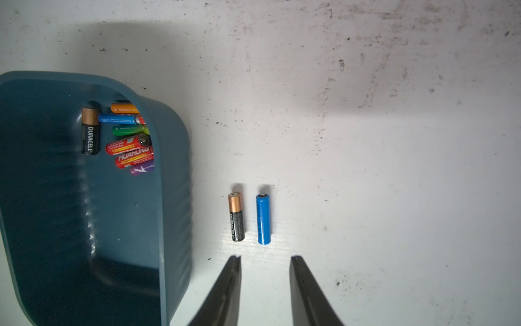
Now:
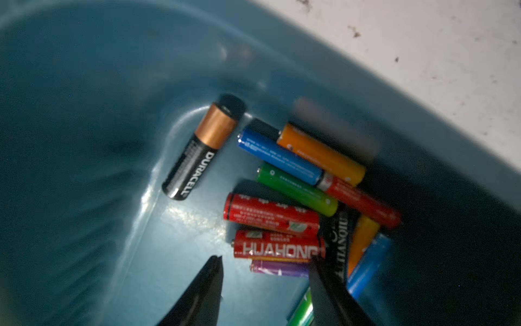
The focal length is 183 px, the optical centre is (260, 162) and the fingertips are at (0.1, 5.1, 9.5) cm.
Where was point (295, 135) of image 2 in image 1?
[115, 105]
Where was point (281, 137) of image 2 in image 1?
[112, 109]
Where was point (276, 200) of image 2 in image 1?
[123, 137]
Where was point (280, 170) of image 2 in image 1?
[120, 125]
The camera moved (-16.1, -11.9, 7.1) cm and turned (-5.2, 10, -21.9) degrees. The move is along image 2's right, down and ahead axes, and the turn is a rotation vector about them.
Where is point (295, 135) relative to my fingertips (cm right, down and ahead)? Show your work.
In image 1: (115, 105)
Lens distortion: small
Without the rotation = (115, 105) rotated by (5.2, -10, 21.9) degrees = (90, 6)
Shift in x = 90 - 295 = -205 px
Pixels from centre = 90 - 260 = -170 px
Depth = (focal length × move right - pixels from centre × move ahead) / shift = (183 × (-16.1) - (-170) × 7.1) / (-205) = (-2946.3 - (-1207)) / (-205) = -1739.3 / (-205) = 8.5 cm
Right of the camera = (x - centre x) × depth / focal length = (295 - 260) × 8.5 / 183 = 1.6 cm
Down from the camera = (y - centre y) × depth / focal length = (135 - 162) × 8.5 / 183 = -1.3 cm
From the fingertips = (right, down, depth) - fingertips = (1.6, -1.3, 8.5) - (0.1, 5.1, 9.5) = (1.5, -6.4, -1.0) cm
Between the fingers? no
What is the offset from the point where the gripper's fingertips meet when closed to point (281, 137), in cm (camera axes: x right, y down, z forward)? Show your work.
In image 1: (112, 109)
Lens distortion: small
Without the rotation = (112, 109) rotated by (5.2, -10, 21.9) degrees = (84, 9)
Shift in x = 84 - 281 = -197 px
Pixels from centre = 84 - 260 = -176 px
Depth = (focal length × move right - pixels from centre × move ahead) / shift = (183 × (-16.1) - (-176) × 7.1) / (-197) = (-2946.3 - (-1249.6)) / (-197) = -1696.7 / (-197) = 8.6 cm
Right of the camera = (x - centre x) × depth / focal length = (281 - 260) × 8.6 / 183 = 1.0 cm
Down from the camera = (y - centre y) × depth / focal length = (137 - 162) × 8.6 / 183 = -1.2 cm
From the fingertips = (right, down, depth) - fingertips = (1.0, -1.2, 8.6) - (0.1, 5.1, 9.5) = (0.9, -6.3, -0.9) cm
Between the fingers? no
